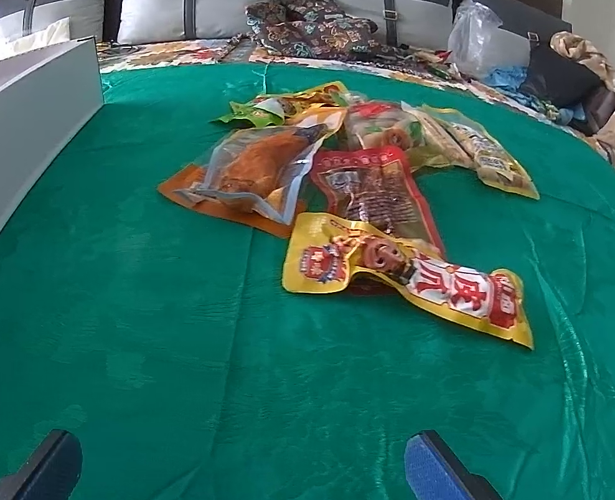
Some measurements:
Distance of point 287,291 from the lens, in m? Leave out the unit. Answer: 0.213
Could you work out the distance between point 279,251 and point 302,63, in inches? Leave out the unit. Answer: 33.2
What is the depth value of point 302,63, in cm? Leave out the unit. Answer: 92.4
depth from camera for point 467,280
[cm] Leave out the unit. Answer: 20.8
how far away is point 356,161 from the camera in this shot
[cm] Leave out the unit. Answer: 27.7
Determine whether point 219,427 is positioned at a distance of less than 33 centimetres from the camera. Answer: Yes.
